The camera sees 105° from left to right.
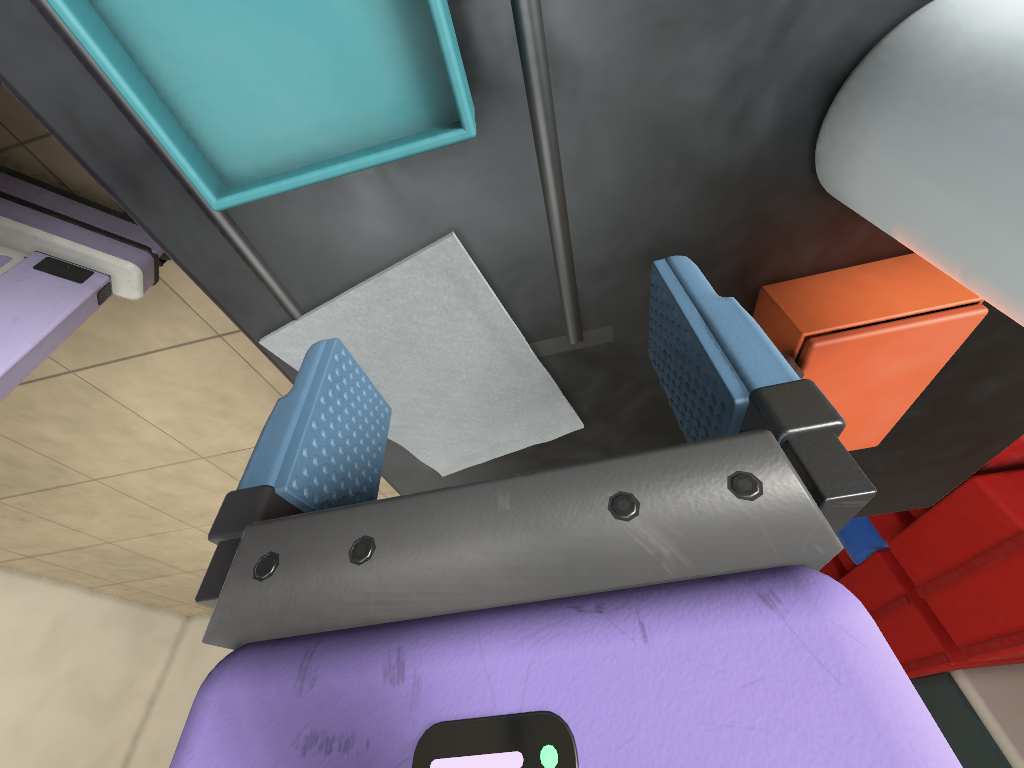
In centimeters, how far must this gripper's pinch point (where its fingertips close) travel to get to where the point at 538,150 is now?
12.9

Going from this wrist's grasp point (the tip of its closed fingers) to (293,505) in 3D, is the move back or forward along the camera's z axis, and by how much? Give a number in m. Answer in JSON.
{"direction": "back", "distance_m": 0.038}

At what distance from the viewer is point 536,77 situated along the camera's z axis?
178 mm

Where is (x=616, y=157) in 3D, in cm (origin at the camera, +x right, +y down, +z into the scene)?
(5.5, -11.8, 20.8)

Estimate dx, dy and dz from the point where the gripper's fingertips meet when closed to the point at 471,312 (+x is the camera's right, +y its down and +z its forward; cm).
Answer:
(-2.4, -3.6, 14.0)

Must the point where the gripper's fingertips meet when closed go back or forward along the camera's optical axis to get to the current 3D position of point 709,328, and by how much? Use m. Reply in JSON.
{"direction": "back", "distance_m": 0.041}

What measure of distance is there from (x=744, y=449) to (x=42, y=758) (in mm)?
4276

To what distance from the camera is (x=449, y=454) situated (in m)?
0.396

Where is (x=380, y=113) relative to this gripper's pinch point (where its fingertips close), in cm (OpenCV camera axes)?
(-5.1, -9.8, 3.2)

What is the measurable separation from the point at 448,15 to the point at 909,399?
365 mm

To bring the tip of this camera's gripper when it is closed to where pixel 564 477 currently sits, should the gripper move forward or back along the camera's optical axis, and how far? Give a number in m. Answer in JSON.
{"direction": "back", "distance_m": 0.065}

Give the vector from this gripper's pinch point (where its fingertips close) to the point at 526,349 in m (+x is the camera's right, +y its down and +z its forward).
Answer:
(0.014, -0.013, 0.165)

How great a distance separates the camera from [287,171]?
0.570 feet

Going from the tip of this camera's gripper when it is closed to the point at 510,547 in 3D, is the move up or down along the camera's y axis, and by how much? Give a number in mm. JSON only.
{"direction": "down", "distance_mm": 37}

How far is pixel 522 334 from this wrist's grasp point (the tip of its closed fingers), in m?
0.164

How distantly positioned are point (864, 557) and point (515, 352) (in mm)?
2129

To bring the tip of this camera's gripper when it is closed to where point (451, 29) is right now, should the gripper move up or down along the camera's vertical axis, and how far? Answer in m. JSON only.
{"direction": "up", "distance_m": 0.119}

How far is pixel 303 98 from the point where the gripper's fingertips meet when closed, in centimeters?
13.1

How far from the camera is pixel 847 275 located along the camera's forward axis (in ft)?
0.861

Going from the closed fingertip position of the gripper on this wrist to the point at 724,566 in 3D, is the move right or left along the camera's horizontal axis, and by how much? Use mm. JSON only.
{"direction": "right", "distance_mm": 31}
